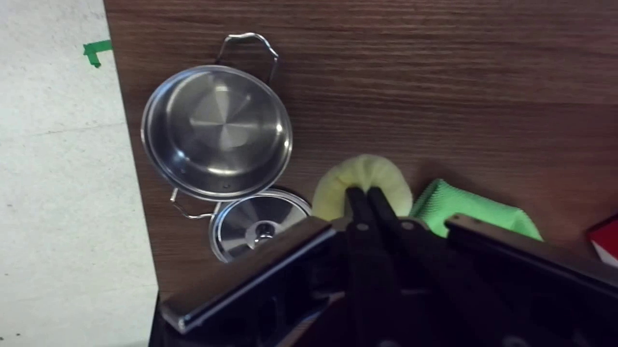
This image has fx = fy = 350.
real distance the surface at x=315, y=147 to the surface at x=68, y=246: 48 in
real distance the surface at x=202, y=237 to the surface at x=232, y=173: 3 in
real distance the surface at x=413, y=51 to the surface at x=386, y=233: 6 in
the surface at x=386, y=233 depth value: 5 in
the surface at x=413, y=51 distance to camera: 9 in
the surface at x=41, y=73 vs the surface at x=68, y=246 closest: the surface at x=41, y=73
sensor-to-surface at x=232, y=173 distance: 11 in
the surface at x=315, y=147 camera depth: 11 in
